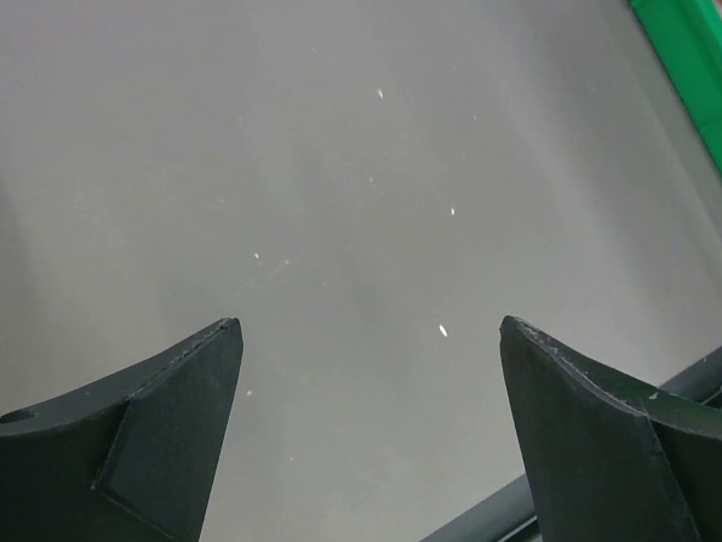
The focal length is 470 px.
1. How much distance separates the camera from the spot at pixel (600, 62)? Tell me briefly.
0.398 meters or so.
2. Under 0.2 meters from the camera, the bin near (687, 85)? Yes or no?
no
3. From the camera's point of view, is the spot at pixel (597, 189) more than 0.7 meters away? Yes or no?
no
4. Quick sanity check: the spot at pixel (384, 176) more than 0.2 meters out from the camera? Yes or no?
yes
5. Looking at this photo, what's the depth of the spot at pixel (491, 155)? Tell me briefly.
0.370 meters, roughly.
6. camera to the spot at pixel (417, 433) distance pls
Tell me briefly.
Roughly 0.332 meters from the viewpoint.
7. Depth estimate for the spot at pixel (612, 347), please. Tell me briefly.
About 0.365 meters.
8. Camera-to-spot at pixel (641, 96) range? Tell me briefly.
Depth: 0.400 meters.
